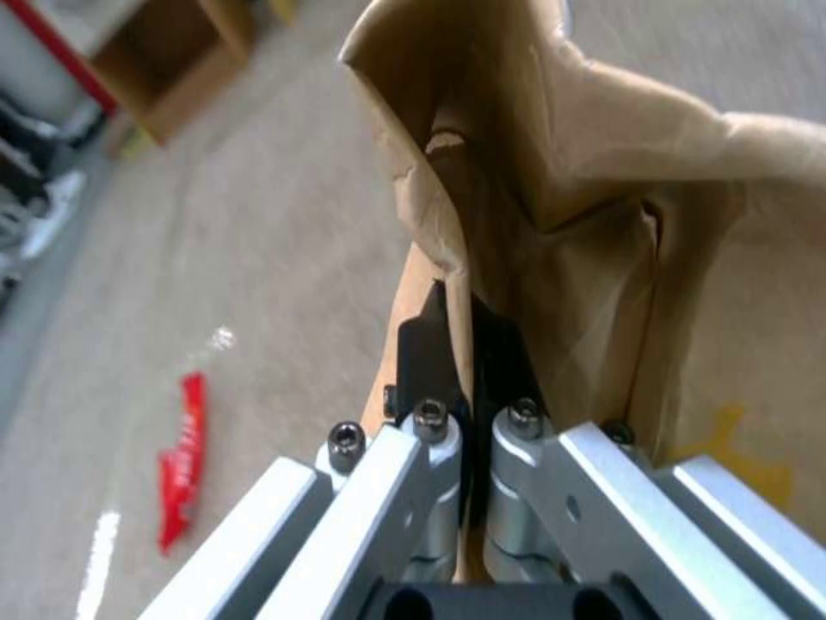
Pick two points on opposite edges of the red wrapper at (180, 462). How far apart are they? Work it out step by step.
Real size ≈ 6.0 cm
Edge pixels: (159, 460), (200, 465)
Apparent size = sqrt((200 - 159)^2 + (465 - 460)^2) = 41 px
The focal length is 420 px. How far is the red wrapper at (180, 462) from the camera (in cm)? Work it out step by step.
Depth = focal length * real size / apparent size = 420 * 6.0 / 41 = 61.5 cm
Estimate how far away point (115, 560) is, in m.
0.672
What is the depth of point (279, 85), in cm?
115.0
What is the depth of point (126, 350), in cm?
95.2
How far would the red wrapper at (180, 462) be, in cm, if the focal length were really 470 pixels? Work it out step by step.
Depth = focal length * real size / apparent size = 470 * 6.0 / 41 = 68.8 cm
